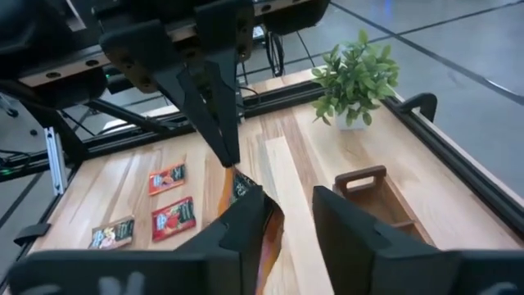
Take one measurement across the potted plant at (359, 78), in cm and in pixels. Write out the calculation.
True span: about 14.4 cm
Edge pixels: (313, 78), (397, 78)
Span in pixels = 397 - 313 = 84 px
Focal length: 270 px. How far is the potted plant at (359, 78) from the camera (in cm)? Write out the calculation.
Distance from the camera = focal length * true span / span in pixels = 270 * 14.4 / 84 = 46.3 cm
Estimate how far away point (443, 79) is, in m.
2.101
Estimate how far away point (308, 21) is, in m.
0.182
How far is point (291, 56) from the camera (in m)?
2.957
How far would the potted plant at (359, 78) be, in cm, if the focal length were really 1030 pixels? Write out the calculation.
Distance from the camera = focal length * true span / span in pixels = 1030 * 14.4 / 84 = 176.6 cm
